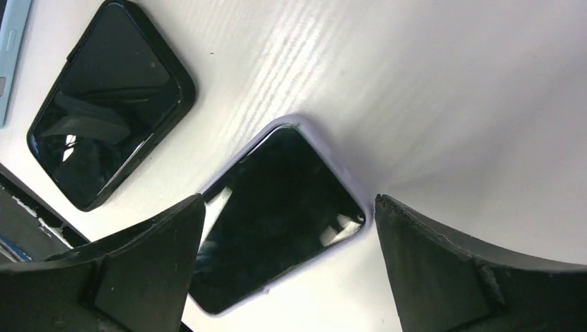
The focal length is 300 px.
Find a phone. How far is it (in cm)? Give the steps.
Pixel: (121, 97)
Endpoints: (64, 67), (152, 149)
Span in pixels = sqrt((152 - 64)^2 + (149 - 67)^2) = 120 px
Real span ≈ 7.7 cm
Depth = focal length * real span / span in pixels = 300 * 7.7 / 120 = 19.2 cm
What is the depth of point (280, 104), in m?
0.16
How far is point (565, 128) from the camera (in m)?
0.12
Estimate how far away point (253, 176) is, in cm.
16.8
